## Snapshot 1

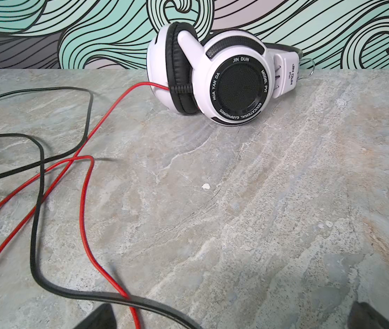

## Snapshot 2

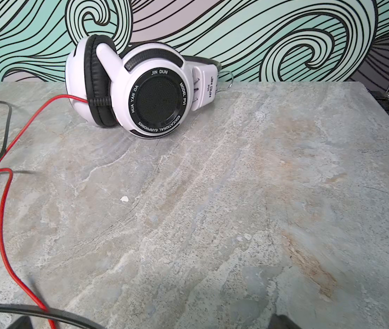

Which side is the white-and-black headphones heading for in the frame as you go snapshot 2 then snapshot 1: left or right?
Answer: right
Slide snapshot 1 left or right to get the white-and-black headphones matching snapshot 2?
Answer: left
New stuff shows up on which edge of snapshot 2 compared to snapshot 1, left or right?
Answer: right
